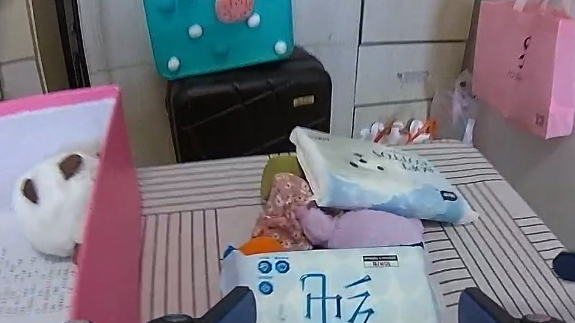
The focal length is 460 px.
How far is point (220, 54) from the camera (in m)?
0.868
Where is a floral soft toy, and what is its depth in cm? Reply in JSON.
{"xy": [284, 210], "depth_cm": 30.8}
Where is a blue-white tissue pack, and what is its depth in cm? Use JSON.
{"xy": [338, 308], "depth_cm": 24.4}
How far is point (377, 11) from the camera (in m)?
1.115
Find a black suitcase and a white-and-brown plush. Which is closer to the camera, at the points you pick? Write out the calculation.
Black suitcase: pixel (250, 113), depth ≈ 91.3 cm
White-and-brown plush: pixel (53, 204), depth ≈ 26.1 cm
Comparison: 26.1 < 91.3
Answer: white-and-brown plush
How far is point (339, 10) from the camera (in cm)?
107.8
